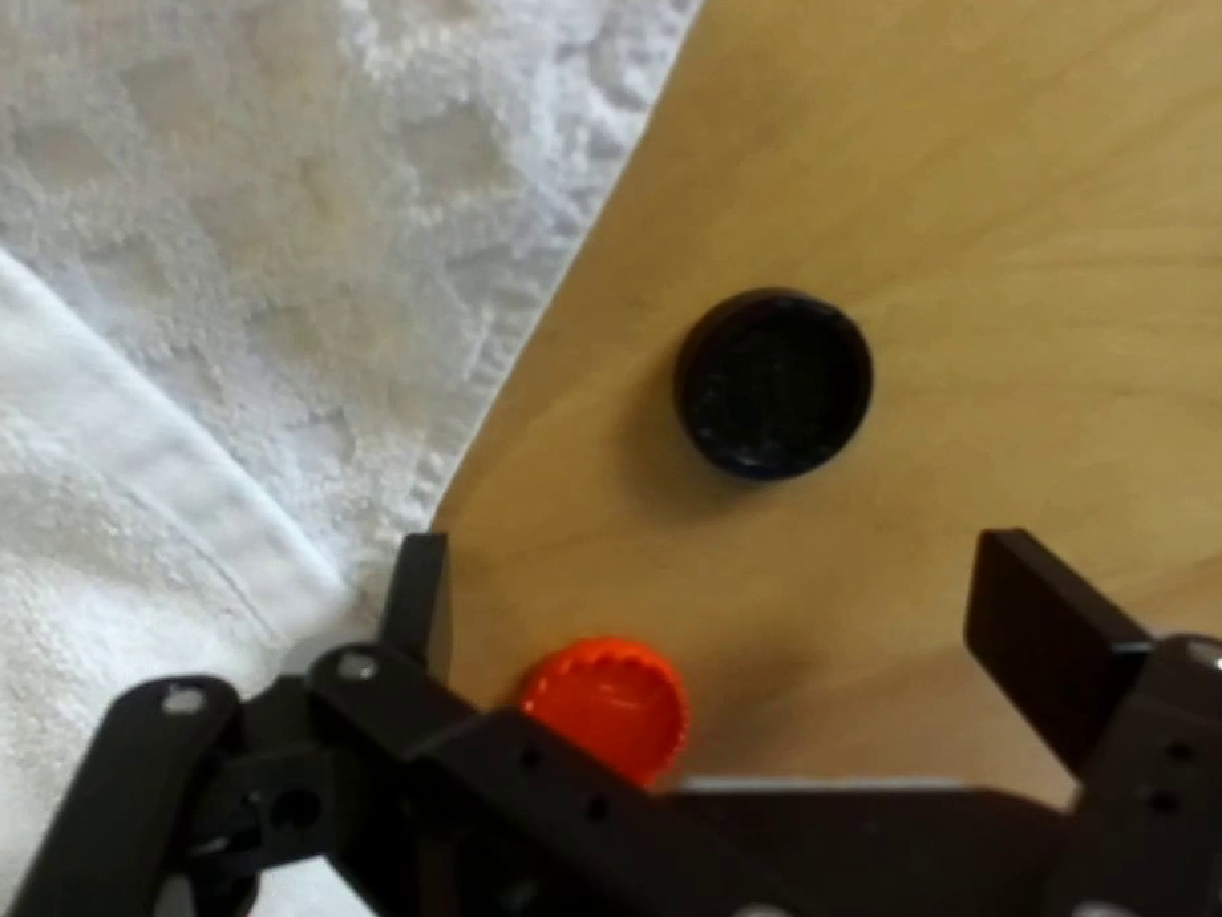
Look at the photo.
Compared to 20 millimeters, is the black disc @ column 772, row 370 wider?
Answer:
Yes.
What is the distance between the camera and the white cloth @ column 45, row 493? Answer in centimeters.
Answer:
13.8
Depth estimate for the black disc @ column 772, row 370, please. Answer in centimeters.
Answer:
15.4
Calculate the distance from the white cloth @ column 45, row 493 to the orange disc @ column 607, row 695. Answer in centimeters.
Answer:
9.9
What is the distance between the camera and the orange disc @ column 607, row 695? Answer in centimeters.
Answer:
17.7
